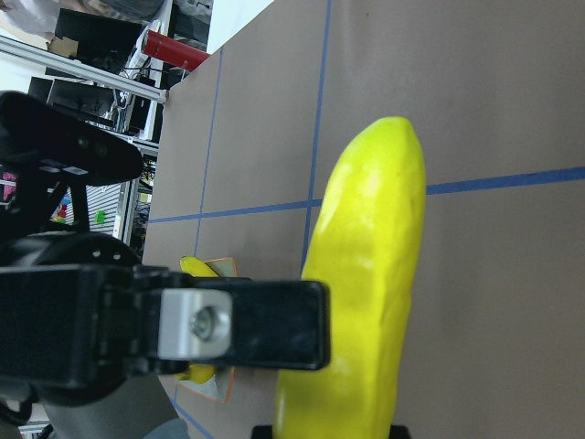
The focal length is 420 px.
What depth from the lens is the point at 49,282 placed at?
106mm

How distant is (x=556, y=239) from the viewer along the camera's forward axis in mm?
329

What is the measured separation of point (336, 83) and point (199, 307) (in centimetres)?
54.8

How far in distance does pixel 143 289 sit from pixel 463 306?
0.345m

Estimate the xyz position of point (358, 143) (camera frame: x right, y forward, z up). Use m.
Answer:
(0.024, 0.152, 0.027)

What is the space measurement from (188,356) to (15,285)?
0.172ft

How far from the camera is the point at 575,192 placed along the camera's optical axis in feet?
1.061

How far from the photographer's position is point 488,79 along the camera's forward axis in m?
0.399

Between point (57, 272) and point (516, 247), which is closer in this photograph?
point (57, 272)

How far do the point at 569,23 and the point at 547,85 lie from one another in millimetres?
52

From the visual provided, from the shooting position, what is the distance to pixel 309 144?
631mm

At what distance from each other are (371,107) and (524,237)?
0.254 meters

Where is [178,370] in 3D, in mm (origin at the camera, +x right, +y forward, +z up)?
(-29, 107, -39)

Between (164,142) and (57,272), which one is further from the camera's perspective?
(164,142)

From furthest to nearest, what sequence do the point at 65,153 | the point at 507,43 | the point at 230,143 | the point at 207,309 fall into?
the point at 230,143
the point at 507,43
the point at 65,153
the point at 207,309

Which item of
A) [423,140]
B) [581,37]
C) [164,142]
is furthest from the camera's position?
[164,142]

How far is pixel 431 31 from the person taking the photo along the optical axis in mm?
467

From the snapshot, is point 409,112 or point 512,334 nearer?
point 512,334

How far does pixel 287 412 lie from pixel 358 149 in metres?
0.091

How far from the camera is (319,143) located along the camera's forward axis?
0.609m

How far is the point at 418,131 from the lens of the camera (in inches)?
18.17

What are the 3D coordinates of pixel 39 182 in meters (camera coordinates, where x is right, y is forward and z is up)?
(-0.126, 0.209, 0.018)

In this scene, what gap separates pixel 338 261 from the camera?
13.8 centimetres
